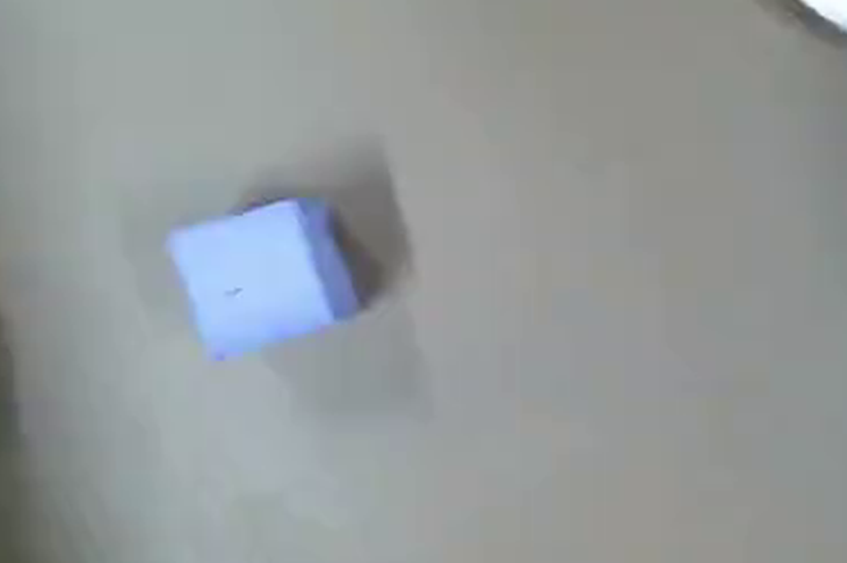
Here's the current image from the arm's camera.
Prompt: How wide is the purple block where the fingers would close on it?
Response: 7.2cm.

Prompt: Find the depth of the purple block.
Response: 38.0cm.

